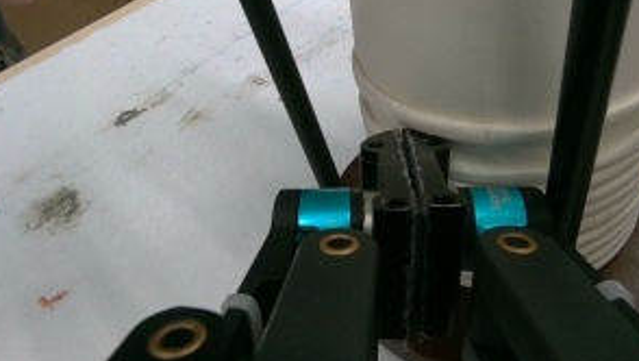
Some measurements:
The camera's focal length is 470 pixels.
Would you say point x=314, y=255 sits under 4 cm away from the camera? no
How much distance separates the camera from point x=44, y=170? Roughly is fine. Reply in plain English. From where the picture was taken, point x=44, y=170 is about 25 cm away.
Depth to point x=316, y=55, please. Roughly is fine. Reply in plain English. Point x=316, y=55 sits 26 cm from the camera.
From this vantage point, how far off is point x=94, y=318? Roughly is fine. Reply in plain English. Point x=94, y=318 lies at roughly 17 cm from the camera.
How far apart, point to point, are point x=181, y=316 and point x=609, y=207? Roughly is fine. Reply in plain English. A straight line from point x=181, y=316 to point x=609, y=207 would be 9 cm long.
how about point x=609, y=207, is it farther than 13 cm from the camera no
